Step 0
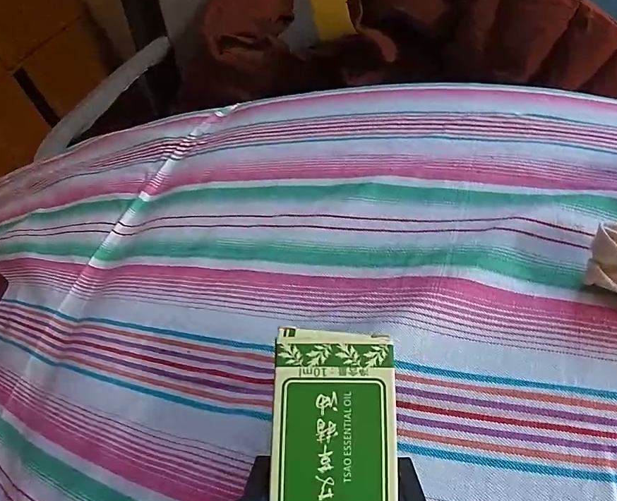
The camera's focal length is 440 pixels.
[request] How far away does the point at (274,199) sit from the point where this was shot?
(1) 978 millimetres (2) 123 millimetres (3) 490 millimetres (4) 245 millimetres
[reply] 4
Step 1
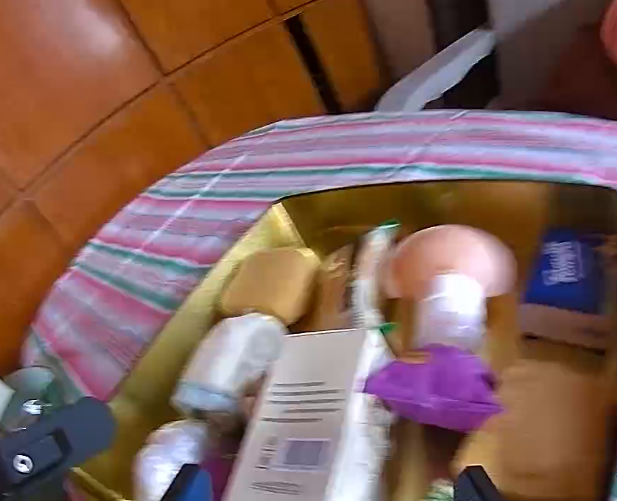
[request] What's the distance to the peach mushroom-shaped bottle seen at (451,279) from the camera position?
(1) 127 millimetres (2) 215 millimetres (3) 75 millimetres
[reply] 2
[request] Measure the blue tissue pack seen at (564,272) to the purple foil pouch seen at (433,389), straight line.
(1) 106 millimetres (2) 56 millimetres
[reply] 1
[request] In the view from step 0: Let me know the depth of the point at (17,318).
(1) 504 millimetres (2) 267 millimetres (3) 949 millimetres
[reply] 2
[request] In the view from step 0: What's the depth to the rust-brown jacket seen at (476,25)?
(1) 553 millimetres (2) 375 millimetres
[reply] 2
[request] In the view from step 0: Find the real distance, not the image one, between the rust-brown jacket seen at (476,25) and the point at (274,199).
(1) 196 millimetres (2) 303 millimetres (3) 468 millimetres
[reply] 2
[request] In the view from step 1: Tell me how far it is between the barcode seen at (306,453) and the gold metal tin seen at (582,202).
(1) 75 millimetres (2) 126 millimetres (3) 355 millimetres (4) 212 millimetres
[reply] 4
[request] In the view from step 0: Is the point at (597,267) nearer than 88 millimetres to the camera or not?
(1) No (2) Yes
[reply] 1
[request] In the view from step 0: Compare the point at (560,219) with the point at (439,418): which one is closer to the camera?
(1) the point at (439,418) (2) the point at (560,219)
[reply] 1
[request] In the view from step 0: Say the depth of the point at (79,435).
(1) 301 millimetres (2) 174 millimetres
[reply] 2
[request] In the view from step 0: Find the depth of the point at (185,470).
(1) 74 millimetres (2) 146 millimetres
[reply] 2
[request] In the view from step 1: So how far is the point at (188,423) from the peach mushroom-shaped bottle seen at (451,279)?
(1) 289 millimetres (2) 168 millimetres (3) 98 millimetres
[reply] 2
